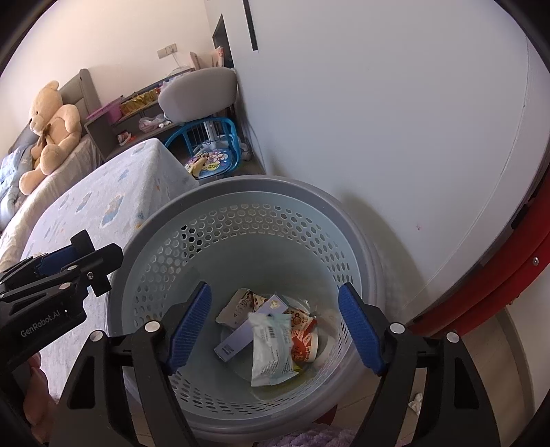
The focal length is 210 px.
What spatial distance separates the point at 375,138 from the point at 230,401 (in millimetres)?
313

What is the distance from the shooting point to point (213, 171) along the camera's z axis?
82.7 centimetres

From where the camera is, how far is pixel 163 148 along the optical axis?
515 mm

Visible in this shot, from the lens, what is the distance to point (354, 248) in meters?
0.172

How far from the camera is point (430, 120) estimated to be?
0.097 meters

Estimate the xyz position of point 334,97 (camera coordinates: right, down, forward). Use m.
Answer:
(0.066, -0.150, 0.198)

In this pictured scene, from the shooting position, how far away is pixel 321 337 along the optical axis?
11.88 inches

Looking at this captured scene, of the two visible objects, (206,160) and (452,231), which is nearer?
(452,231)

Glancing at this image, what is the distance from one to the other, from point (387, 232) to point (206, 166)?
0.834m

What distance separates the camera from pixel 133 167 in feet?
1.348

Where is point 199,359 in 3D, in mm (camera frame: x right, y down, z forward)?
(-119, 202, 272)

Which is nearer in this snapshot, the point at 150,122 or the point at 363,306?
the point at 363,306

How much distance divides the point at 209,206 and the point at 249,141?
882 millimetres

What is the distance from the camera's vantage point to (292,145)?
1.362 feet

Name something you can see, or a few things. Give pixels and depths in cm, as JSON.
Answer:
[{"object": "pale sealed packet", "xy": [272, 347], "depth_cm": 27.8}, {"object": "flat lilac box", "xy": [246, 327], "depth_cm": 31.3}, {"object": "perforated grey basket", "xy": [241, 193], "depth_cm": 25.2}]

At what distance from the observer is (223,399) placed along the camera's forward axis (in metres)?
0.178

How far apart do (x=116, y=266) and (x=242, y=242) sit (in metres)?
0.200

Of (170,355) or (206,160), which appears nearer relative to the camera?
(170,355)
